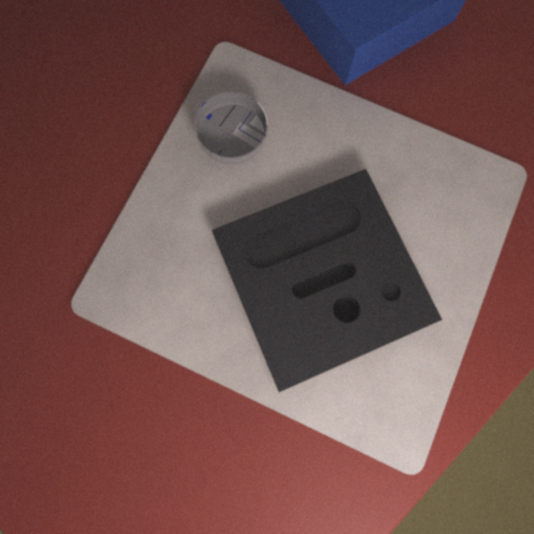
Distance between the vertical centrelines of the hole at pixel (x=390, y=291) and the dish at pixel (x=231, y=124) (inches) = 8
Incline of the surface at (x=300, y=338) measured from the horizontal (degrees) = 0
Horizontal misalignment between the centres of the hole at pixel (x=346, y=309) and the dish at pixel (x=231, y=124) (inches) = 8
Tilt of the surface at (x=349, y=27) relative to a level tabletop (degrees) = 0
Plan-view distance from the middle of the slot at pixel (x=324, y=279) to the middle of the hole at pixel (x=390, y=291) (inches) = 2
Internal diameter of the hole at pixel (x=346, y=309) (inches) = 1
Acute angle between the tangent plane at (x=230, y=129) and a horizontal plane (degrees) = 0
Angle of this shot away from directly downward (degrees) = 12
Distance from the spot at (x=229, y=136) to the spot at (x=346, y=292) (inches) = 7
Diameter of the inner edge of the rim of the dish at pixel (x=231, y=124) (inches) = 3
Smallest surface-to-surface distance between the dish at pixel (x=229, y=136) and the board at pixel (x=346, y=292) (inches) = 2
